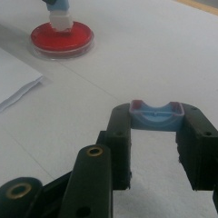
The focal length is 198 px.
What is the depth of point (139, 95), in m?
0.208
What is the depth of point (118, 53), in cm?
25.8
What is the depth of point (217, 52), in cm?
28.0
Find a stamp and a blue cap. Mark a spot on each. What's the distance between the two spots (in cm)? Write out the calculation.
Stamp: pixel (59, 18), depth ≈ 23.4 cm
Blue cap: pixel (155, 114), depth ≈ 8.4 cm
Difference across the image ≈ 14.9 cm
Depth difference = 23.4 - 8.4 = 15.0 cm
Total distance = sqrt(difference across the image^2 + depth difference^2) = sqrt(14.9^2 + 15.0^2) = 21.1 cm
